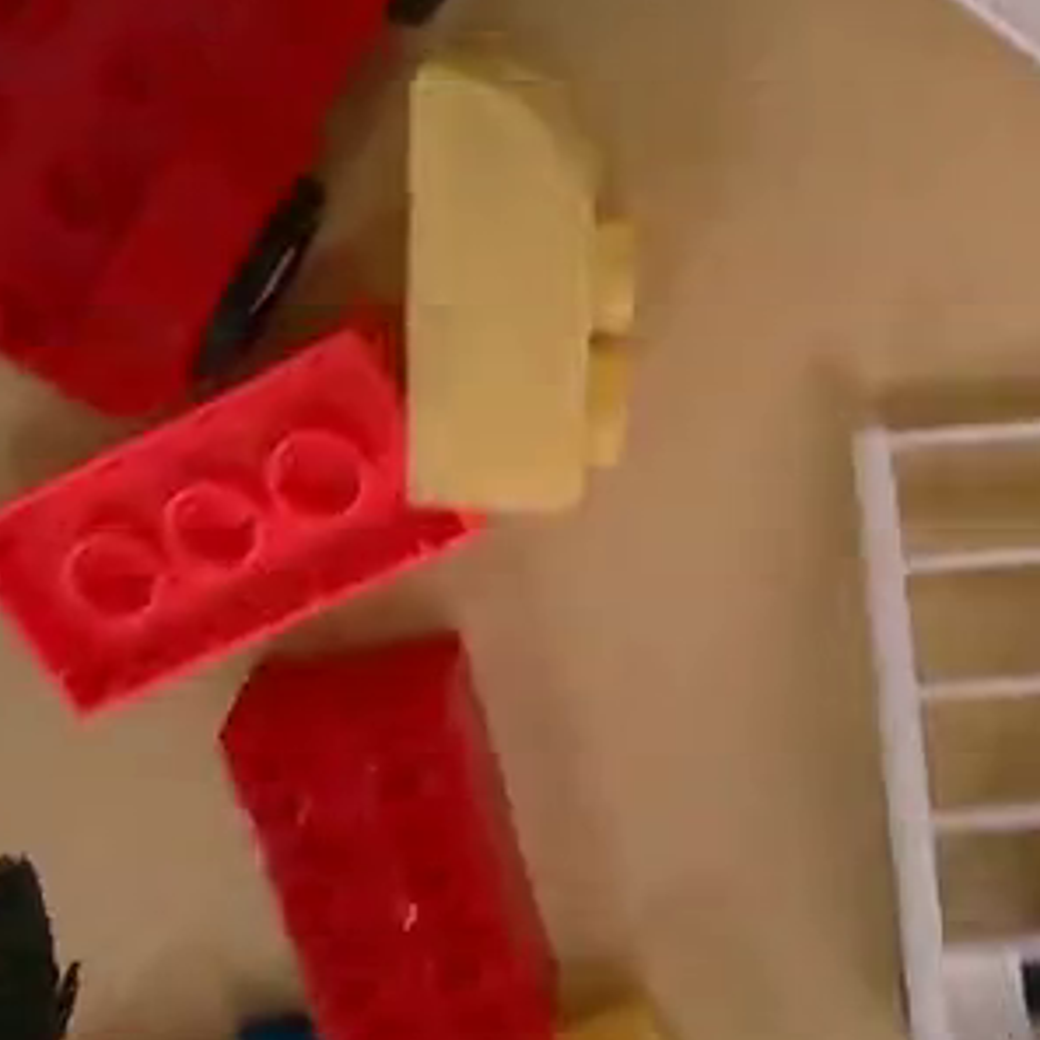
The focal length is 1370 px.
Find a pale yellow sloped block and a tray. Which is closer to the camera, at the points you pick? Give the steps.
Pale yellow sloped block: pixel (502, 278), depth ≈ 14.9 cm
Tray: pixel (740, 278), depth ≈ 18.1 cm
Depths: 14.9 < 18.1
Closer to the camera: pale yellow sloped block
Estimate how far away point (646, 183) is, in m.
0.177
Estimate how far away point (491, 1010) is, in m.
0.200
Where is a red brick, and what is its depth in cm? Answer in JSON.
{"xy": [222, 516], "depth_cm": 17.9}
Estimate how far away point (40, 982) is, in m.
0.092
